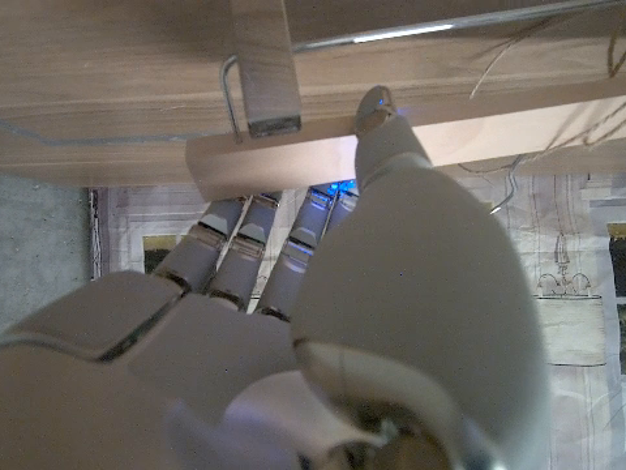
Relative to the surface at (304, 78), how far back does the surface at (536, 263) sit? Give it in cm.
Estimated 31.9 cm.
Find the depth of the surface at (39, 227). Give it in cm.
It's about 54.2 cm away.
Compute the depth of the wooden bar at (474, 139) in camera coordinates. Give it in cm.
It's roughly 15.0 cm from the lens.
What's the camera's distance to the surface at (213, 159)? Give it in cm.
The camera is 12.1 cm from the surface at (213, 159).
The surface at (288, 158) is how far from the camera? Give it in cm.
Close to 12.8 cm.
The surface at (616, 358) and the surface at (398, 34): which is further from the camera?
The farther one is the surface at (616, 358).
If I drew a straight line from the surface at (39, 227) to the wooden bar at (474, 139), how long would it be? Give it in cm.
Straight line: 73.5 cm.
